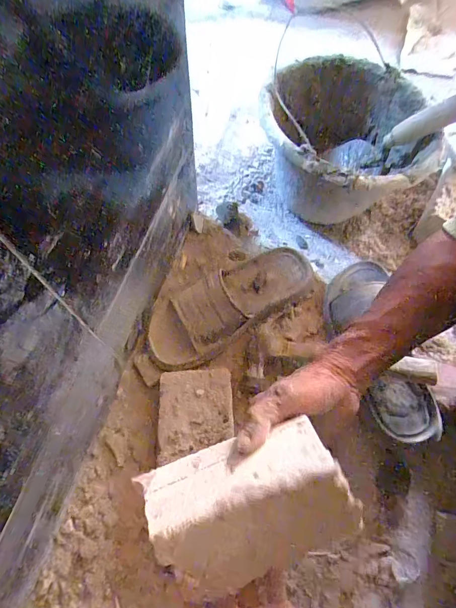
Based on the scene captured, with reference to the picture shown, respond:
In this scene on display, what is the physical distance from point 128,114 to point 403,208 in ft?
1.614

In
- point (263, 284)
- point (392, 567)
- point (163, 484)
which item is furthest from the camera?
point (263, 284)

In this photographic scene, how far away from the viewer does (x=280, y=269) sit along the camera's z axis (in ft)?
1.901

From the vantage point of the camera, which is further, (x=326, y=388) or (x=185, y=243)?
(x=185, y=243)

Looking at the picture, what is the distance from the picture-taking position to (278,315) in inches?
21.81

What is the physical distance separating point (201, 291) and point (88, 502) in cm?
29.5

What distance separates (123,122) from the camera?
437 millimetres

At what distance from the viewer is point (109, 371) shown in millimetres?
480

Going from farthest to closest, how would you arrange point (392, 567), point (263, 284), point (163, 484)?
point (263, 284)
point (392, 567)
point (163, 484)

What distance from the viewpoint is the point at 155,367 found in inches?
19.46

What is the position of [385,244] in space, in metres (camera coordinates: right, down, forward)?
(0.277, -0.105, 0.642)

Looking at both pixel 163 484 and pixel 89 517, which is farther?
pixel 89 517

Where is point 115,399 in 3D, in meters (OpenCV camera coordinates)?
(-0.149, 0.126, 0.483)

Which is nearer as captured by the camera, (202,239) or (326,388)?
(326,388)

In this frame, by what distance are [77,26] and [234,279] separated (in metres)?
0.351

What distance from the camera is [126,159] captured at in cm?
47.2

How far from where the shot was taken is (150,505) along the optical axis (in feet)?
0.886

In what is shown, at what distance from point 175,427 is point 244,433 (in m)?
0.191

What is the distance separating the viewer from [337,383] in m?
0.318

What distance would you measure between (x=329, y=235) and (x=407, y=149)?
0.172 metres

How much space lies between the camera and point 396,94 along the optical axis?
22.85 inches

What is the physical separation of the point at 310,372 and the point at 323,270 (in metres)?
0.318

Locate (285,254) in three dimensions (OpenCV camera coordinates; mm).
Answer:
(90, -77, 574)
